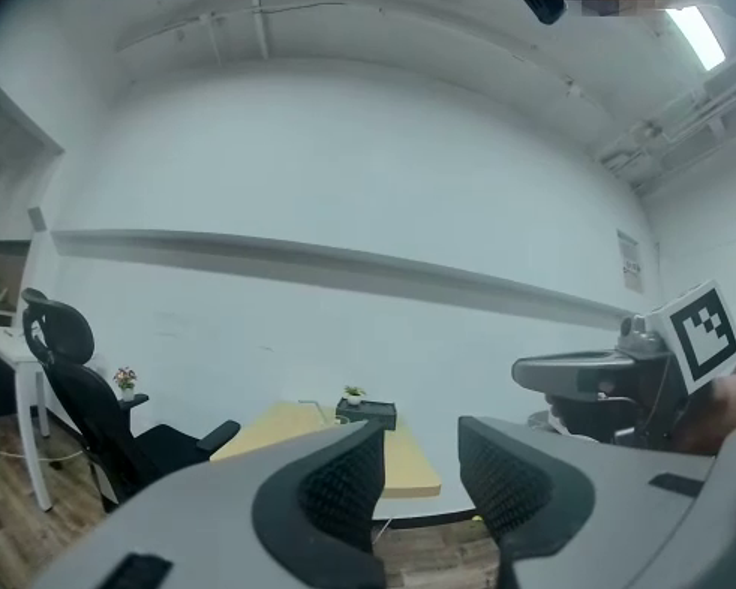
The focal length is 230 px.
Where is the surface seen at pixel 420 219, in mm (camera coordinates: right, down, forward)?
(255, -384, 1103)

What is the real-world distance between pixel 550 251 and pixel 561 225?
276 mm

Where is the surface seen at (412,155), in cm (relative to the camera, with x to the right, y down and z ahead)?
(22.8, -80.5, 118.5)

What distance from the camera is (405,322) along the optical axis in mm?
1155

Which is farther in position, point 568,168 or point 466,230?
point 568,168

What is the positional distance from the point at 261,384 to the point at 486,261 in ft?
4.311

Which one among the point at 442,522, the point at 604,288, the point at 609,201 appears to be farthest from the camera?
the point at 609,201

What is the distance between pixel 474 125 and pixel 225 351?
6.821 feet

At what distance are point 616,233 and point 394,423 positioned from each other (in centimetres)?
242.0

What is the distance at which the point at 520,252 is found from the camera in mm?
1116

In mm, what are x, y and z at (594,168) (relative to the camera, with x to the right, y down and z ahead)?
(2126, -1335, 1403)

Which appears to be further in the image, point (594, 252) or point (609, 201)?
point (609, 201)

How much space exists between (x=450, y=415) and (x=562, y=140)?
8.394 feet

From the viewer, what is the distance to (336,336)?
112.7 cm

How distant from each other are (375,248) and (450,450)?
116.2 centimetres

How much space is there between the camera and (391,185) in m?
1.133

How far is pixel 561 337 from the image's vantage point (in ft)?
3.895

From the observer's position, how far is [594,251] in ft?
3.900

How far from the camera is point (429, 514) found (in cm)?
96.6

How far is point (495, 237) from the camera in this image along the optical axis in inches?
44.02

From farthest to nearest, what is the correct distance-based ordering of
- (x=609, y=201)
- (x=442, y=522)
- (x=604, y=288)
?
(x=609, y=201)
(x=604, y=288)
(x=442, y=522)

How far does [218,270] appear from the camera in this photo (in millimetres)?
1161

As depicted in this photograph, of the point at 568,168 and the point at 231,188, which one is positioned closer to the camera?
the point at 231,188
